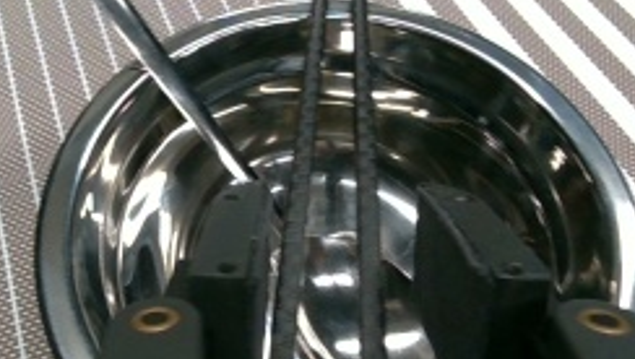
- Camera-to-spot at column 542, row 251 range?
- Approx. 15.1 centimetres.
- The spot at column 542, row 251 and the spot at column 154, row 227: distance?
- Approx. 10.4 centimetres.
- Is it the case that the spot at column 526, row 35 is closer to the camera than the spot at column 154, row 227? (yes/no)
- No.
